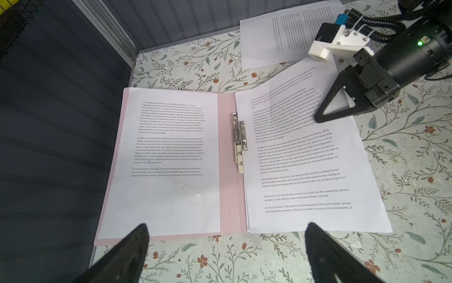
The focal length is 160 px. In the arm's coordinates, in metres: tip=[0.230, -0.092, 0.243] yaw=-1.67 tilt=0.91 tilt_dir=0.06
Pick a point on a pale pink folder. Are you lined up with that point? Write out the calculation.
Pale pink folder: at (228, 186)
Going straight down, the gripper lands at: (248, 223)
Error right in the image ~ -0.037 m
Error up in the image ~ 0.065 m
Image right, in the arm's axes = (cos(yaw), sin(yaw)) = (cos(-1.67), sin(-1.67)) = (-0.099, -0.995)
Image up, in the arm's axes = (-sin(yaw), cos(yaw)) = (0.995, -0.099)
Move = error right * image right + error up * image up = -0.037 * (-0.099, -0.995) + 0.065 * (0.995, -0.099) = (0.068, 0.030) m
New position = tip + move = (0.230, -0.092) + (0.068, 0.030) = (0.298, -0.062) m
Distance to move = sqrt(0.068**2 + 0.030**2) = 0.074 m
Lined up (within 0.02 m)? 0.074 >= 0.02, so no
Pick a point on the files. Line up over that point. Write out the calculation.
Files: at (171, 146)
Going straight down, the gripper lands at: (248, 223)
Error right in the image ~ -0.158 m
Error up in the image ~ 0.143 m
Image right, in the arm's axes = (cos(yaw), sin(yaw)) = (cos(-1.67), sin(-1.67)) = (-0.099, -0.995)
Image up, in the arm's axes = (-sin(yaw), cos(yaw)) = (0.995, -0.099)
Move = error right * image right + error up * image up = -0.158 * (-0.099, -0.995) + 0.143 * (0.995, -0.099) = (0.158, 0.143) m
New position = tip + move = (0.230, -0.092) + (0.158, 0.143) = (0.388, 0.051) m
Distance to move = sqrt(0.158**2 + 0.143**2) = 0.213 m
Lined up to begin with (within 0.02 m)? 0.213 >= 0.02, so no
